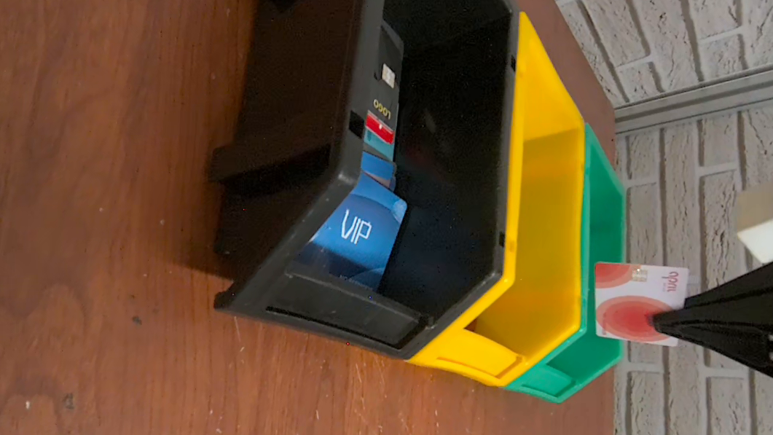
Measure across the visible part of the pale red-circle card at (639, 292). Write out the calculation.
Actual span ≈ 5.7 cm
Edges: (636, 341), (642, 265)
Apparent span = √((642 − 636)² + (341 − 265)²) = 76 px
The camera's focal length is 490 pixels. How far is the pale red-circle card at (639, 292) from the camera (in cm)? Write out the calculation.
Depth = focal length × actual span / apparent span = 490 × 5.7 / 76 = 36.8 cm
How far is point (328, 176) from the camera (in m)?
0.152
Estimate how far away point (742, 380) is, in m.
0.655
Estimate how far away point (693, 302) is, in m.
0.361
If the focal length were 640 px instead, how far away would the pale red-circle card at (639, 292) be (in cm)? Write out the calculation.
Depth = focal length × actual span / apparent span = 640 × 5.7 / 76 = 48.0 cm
